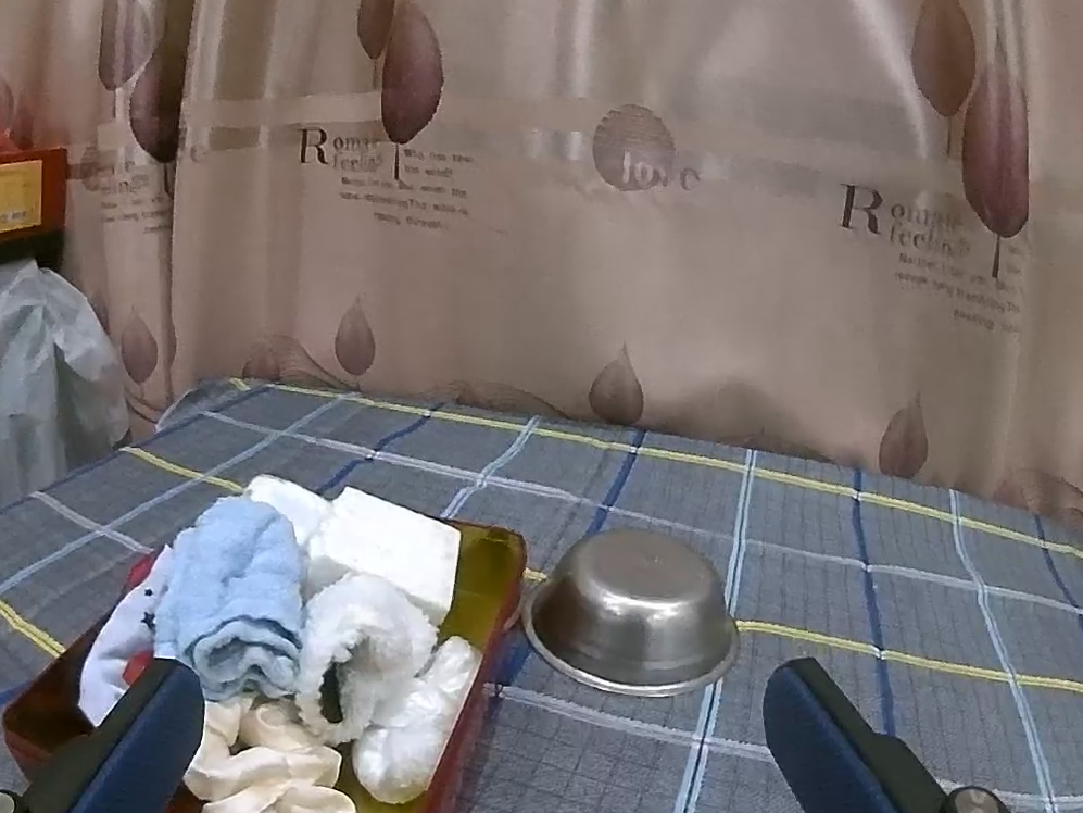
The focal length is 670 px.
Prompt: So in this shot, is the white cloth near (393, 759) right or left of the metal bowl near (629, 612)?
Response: Left.

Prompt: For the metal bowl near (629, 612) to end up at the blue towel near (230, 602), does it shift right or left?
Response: Left.

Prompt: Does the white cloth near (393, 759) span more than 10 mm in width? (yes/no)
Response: Yes.

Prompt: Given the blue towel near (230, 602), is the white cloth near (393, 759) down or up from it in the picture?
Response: Down.

